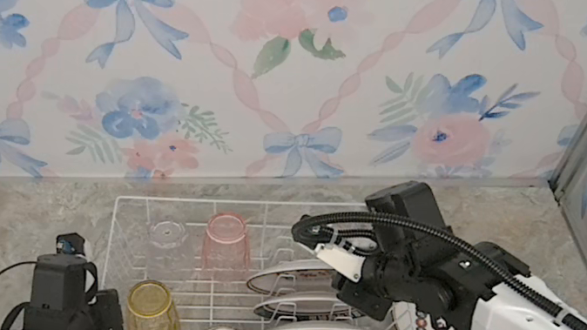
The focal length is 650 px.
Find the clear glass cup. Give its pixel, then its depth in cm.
(169, 232), 101.8 cm
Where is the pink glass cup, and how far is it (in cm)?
(229, 255), 101.8 cm
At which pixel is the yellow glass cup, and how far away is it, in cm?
(155, 318), 91.7 cm
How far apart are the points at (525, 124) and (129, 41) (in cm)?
71.3
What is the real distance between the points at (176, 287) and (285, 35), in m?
0.443
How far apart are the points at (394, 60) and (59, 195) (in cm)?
63.9
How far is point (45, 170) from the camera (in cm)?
125.0
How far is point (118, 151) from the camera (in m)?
1.215
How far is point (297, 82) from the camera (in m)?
1.102
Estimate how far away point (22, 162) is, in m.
1.233
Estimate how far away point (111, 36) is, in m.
1.034
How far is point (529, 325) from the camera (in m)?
0.538
